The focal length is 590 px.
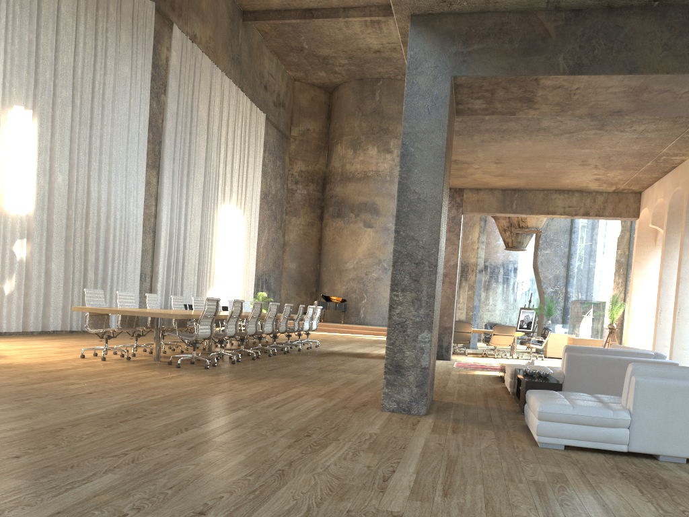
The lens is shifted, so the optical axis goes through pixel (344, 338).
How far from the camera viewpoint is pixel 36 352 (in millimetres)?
9041

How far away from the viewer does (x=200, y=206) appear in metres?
19.1

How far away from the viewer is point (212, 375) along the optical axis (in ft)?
25.2

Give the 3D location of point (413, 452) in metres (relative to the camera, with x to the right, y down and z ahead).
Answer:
(0.49, 0.81, 4.21)

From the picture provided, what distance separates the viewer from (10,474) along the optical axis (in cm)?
308

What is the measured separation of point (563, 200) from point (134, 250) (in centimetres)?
1067

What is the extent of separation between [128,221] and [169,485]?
44.4ft

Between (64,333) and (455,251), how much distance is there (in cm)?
900

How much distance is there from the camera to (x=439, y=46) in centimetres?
565

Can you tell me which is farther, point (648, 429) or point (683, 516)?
point (648, 429)

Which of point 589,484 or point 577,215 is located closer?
point 589,484

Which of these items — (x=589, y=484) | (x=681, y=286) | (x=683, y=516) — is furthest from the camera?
(x=681, y=286)

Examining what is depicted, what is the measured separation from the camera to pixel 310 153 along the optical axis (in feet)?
93.3

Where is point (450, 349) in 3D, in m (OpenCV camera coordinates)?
(2.38, 0.25, 13.30)

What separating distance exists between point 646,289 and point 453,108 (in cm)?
816

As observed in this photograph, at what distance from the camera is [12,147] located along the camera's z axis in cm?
1126

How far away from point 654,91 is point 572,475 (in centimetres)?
400

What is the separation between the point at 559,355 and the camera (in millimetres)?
17043

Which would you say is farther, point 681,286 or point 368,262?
point 368,262

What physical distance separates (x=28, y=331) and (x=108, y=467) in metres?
10.4

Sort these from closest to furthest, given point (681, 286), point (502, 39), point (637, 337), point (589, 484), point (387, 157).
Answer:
point (589, 484) < point (502, 39) < point (681, 286) < point (637, 337) < point (387, 157)

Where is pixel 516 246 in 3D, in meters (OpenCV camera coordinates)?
(6.31, -3.37, 21.71)

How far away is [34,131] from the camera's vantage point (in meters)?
11.8
